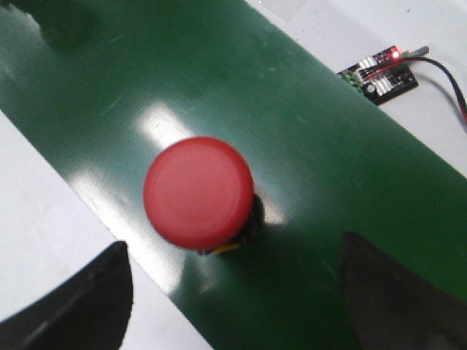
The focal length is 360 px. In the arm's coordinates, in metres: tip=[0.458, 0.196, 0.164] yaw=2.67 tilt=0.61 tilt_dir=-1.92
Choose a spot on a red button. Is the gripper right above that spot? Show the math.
Red button: at (198, 193)
Going straight down, the gripper lands at: (251, 262)
Gap right in the image ≈ -0.011 m
Gap up in the image ≈ 0.022 m
Image right, in the arm's axes = (cos(yaw), sin(yaw)) = (cos(2.67), sin(2.67)) = (-0.891, 0.454)
Image up, in the arm's axes = (-sin(yaw), cos(yaw)) = (-0.454, -0.891)
Move = gap right × image right + gap up × image up = -0.011 × (-0.891, 0.454) + 0.022 × (-0.454, -0.891) = (0.000, -0.025) m
New position = tip + move = (0.458, 0.196) + (0.000, -0.025) = (0.458, 0.171) m
Distance to move = √(0.000² + (-0.025)²) = 0.025 m
Lined up (within 0.02 m)? 0.025 ≥ 0.02, so no
